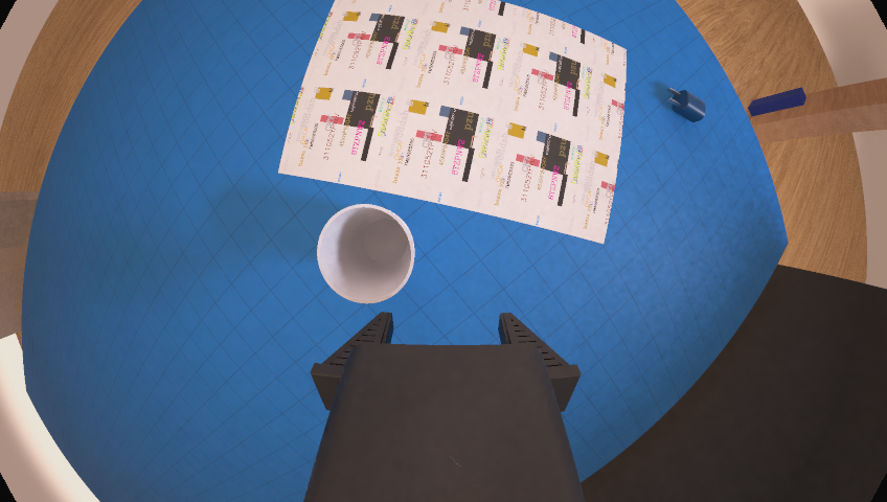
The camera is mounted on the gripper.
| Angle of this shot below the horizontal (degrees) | 83 |
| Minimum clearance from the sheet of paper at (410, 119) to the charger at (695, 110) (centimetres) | 5 |
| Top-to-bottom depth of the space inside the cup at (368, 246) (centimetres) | 8 |
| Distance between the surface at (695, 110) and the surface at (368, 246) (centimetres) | 35 |
